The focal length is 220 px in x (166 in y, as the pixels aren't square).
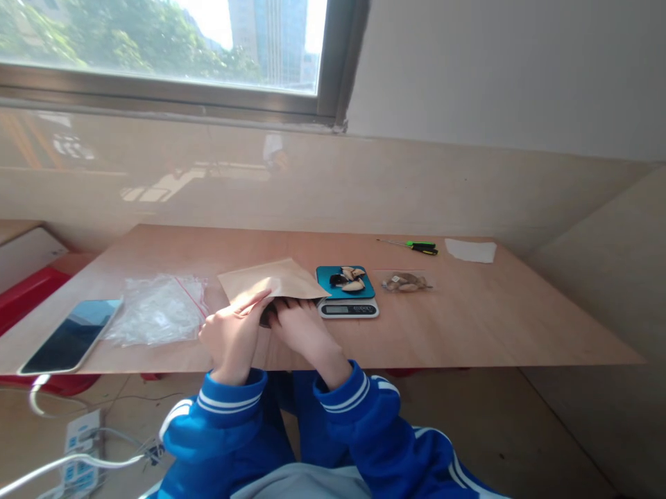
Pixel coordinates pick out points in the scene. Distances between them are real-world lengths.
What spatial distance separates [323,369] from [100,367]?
1.219 feet

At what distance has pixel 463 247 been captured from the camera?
779 mm

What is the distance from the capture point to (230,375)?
9.06 inches

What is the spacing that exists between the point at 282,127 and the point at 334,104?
5.00 inches

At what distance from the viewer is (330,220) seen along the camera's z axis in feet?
2.370

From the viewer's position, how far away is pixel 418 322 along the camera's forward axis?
496 mm

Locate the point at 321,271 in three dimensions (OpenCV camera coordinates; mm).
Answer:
(-33, 76, 559)

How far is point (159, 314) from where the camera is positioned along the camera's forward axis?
396mm

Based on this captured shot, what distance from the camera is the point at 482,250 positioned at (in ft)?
2.541

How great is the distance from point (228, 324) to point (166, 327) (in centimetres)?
23.0

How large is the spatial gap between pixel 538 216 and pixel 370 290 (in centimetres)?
69.7

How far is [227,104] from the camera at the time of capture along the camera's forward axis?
17.92 inches

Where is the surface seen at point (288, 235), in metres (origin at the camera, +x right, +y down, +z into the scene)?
(-0.148, -0.061, 0.715)

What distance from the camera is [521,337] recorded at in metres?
0.506

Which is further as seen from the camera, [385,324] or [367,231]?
[367,231]

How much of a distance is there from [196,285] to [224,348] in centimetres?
29.5

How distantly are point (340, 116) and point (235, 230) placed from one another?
49.6 centimetres

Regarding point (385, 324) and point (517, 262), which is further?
point (517, 262)

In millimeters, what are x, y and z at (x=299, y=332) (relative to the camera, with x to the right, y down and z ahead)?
(-46, 149, 292)

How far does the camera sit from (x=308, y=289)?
1.243 ft
